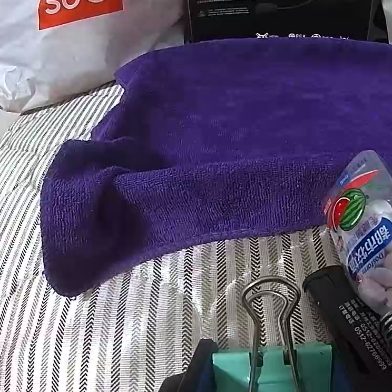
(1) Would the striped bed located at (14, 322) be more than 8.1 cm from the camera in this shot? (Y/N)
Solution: Y
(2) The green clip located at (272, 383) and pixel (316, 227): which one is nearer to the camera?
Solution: Closer: the green clip located at (272, 383)
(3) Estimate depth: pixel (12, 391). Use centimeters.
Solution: 12.0 cm from the camera.
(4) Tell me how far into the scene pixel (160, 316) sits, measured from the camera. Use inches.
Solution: I'd say 5.4 in.
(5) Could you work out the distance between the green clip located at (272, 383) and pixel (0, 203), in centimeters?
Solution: That's roughly 24.5 cm.
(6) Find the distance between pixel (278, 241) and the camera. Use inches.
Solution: Around 6.0 in.
